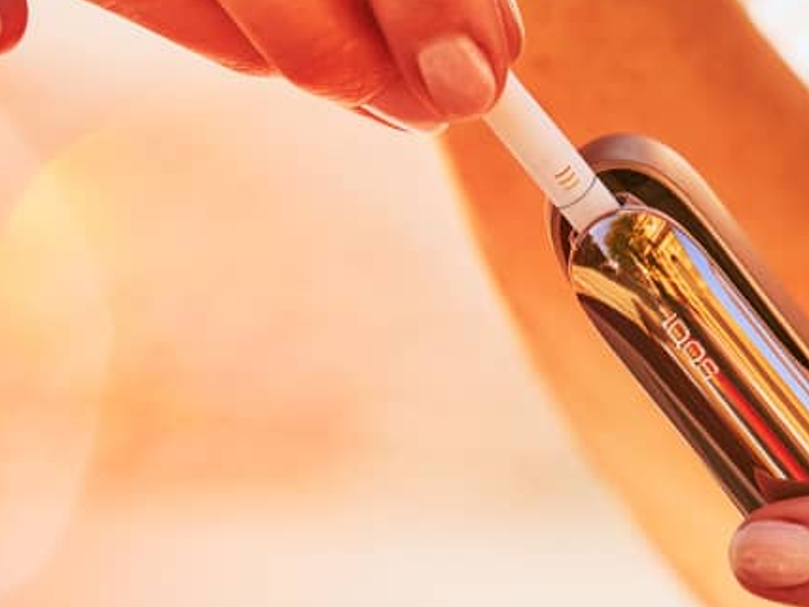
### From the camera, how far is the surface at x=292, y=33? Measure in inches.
I'd estimate 11.1 in.

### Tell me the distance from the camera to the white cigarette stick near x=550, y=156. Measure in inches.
Looks like 11.5 in.

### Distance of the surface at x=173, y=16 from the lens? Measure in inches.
That's 11.4 in.

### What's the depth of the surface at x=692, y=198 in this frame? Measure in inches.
It's about 11.6 in away.

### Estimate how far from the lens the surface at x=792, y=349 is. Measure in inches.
That's 11.7 in.

